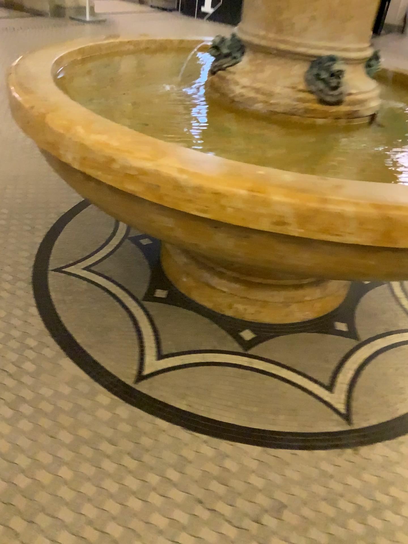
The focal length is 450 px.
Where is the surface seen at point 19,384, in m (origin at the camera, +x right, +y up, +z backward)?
(-0.57, -0.37, -1.39)

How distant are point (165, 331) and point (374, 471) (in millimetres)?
813

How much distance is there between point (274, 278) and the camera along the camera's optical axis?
160 cm

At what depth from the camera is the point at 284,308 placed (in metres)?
1.75

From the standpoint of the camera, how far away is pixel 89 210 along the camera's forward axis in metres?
2.33

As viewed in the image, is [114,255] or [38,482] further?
[114,255]

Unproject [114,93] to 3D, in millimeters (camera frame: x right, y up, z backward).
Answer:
(-329, 643, -1672)

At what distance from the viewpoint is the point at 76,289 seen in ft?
5.89

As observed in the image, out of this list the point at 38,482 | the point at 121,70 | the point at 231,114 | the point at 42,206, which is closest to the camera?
the point at 38,482

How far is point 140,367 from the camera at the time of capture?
1.51m

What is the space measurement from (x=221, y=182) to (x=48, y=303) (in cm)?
105

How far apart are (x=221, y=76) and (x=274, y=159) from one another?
0.36 meters

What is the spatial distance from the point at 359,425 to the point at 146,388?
2.23 ft

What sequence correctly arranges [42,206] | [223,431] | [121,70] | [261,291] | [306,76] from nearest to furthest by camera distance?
[223,431], [306,76], [261,291], [121,70], [42,206]

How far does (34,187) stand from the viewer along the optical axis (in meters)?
2.47

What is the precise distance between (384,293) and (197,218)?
1286 mm

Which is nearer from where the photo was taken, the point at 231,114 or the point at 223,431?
the point at 223,431

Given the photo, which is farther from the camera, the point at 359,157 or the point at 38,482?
the point at 359,157

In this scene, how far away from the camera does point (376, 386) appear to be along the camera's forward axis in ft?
5.10

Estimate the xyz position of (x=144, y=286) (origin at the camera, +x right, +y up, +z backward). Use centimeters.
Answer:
(-24, -9, -186)

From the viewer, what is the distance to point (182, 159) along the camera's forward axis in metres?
0.96

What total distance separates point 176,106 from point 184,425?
1096 mm

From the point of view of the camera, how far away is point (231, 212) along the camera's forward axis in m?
0.93
